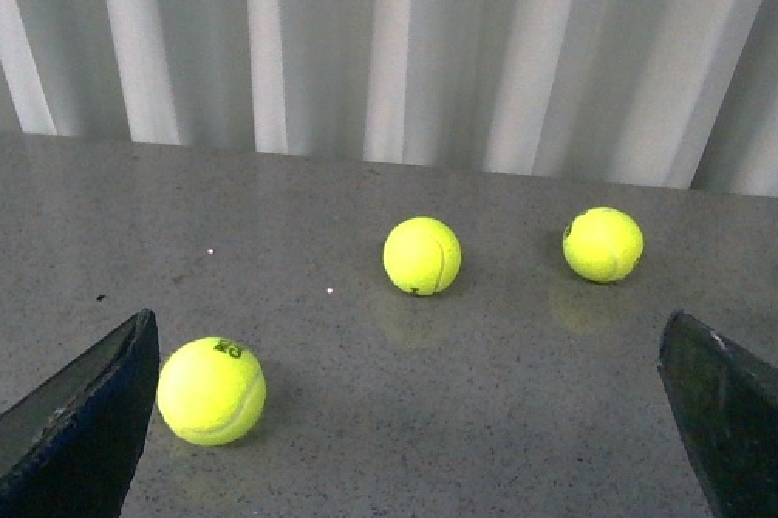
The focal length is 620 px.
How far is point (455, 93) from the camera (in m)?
0.707
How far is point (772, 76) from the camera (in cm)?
67.3
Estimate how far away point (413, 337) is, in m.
0.492
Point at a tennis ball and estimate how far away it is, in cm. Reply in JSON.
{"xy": [212, 393], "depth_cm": 36.7}
